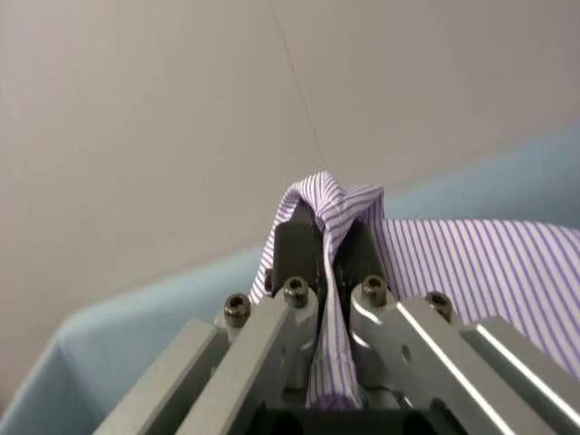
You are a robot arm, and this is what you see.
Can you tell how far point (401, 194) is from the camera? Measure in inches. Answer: approx. 21.1 in
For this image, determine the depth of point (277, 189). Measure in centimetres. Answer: approx. 60.7 cm
